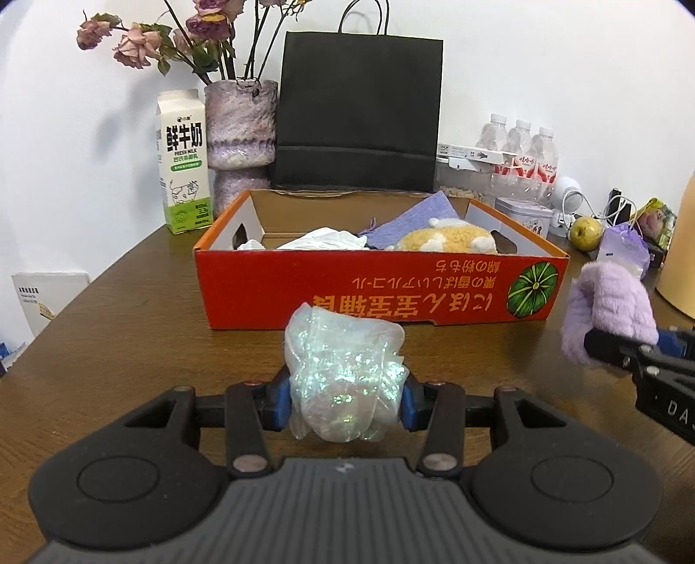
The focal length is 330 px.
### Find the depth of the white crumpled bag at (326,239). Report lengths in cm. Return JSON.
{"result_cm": 32.4}

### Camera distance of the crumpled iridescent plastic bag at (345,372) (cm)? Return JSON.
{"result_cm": 12.3}

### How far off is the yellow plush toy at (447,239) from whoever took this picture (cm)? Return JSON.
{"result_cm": 28.5}

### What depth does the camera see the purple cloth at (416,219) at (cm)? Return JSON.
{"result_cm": 43.4}

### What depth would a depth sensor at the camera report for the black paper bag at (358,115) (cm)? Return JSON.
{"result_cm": 44.8}

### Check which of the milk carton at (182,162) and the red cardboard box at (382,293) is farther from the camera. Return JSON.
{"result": "milk carton"}

